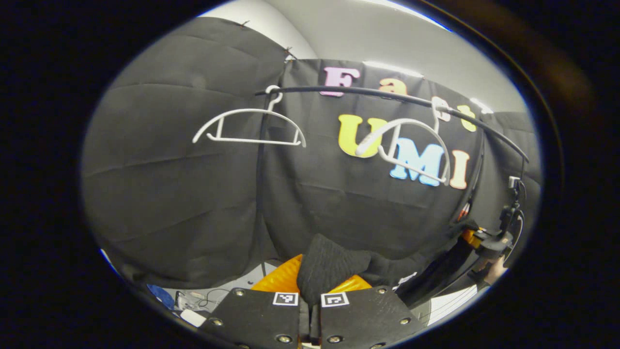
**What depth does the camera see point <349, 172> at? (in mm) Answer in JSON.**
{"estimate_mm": 1043}

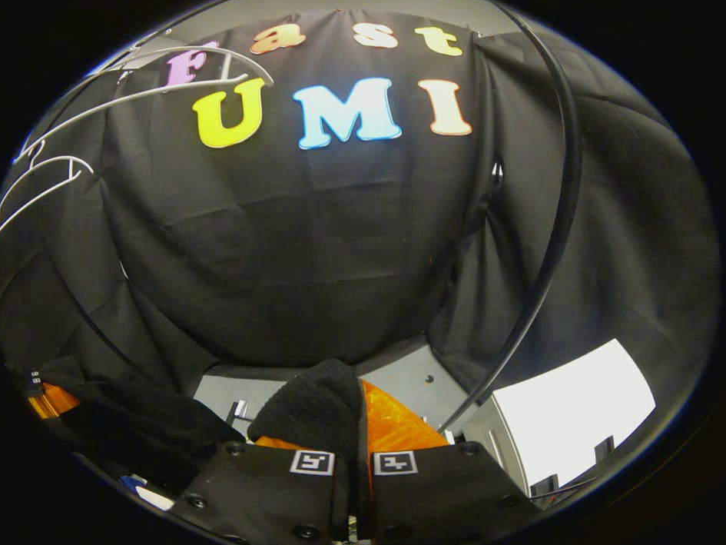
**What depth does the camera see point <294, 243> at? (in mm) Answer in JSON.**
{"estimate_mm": 818}

